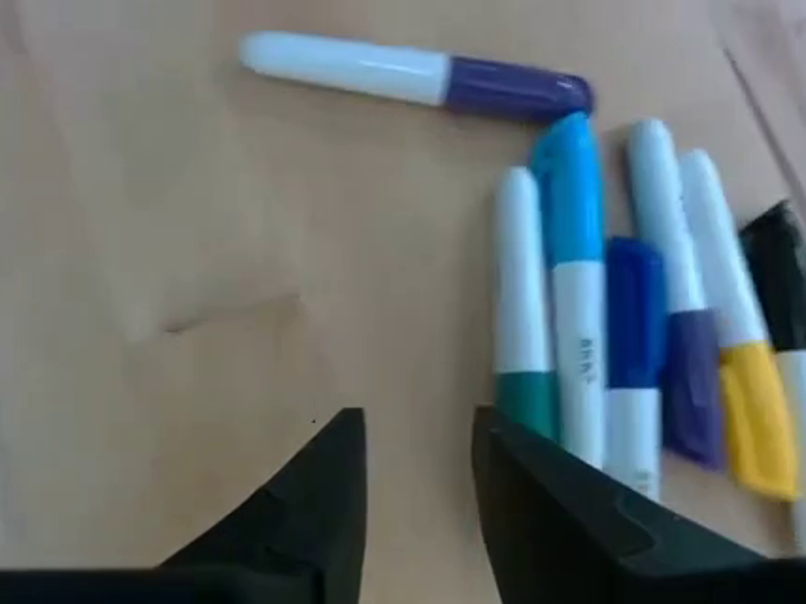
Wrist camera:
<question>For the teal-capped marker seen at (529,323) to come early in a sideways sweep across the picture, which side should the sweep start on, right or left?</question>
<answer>right</answer>
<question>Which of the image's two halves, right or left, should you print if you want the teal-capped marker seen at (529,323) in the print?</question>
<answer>right</answer>
